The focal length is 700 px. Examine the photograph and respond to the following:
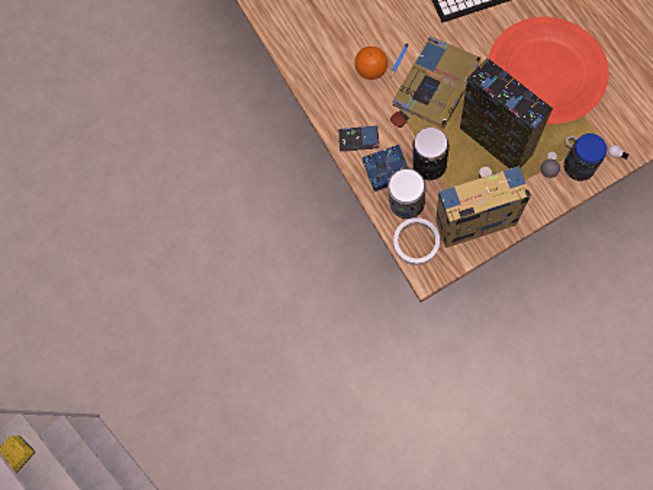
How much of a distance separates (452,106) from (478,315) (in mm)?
805

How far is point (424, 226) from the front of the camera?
1.42 meters

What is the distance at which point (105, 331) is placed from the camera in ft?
7.18

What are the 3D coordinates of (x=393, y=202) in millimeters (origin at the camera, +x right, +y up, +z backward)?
(132, 83, -1352)

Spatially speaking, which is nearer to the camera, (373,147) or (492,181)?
(492,181)

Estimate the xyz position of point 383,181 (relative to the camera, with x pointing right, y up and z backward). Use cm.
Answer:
(11.9, 13.0, -142.8)

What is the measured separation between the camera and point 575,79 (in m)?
1.46

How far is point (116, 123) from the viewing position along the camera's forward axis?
2.36 m

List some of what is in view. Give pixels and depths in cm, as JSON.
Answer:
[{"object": "box", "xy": [481, 206], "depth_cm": 122.1}, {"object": "book", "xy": [436, 81], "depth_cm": 148.2}, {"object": "jar", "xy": [585, 157], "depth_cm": 130.3}]

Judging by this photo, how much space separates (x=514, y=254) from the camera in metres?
2.09

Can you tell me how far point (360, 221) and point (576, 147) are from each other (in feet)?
3.14

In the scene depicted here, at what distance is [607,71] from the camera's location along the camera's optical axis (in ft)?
4.73

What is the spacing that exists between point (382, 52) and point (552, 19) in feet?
1.31

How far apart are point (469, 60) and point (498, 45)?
77mm

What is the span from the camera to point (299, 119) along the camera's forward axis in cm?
229.1

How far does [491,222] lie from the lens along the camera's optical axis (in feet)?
4.32
